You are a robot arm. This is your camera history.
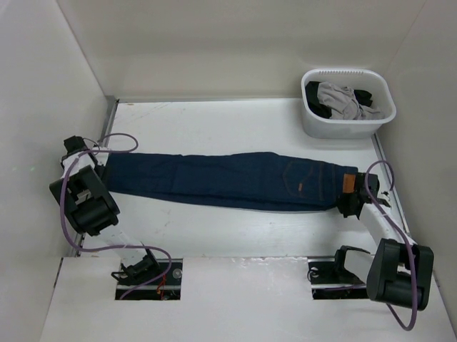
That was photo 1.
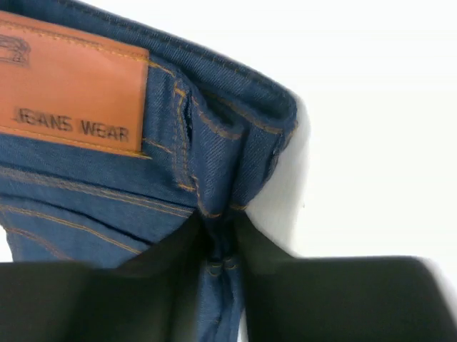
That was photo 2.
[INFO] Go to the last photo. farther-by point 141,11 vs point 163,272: 5.4 cm
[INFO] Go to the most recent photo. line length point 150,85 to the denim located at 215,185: 5.2 cm
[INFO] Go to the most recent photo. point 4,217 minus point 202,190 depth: 5.1 cm
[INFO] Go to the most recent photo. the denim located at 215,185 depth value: 11.9 cm
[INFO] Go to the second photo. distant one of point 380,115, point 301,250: point 301,250
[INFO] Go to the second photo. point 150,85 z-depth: 12.1 cm
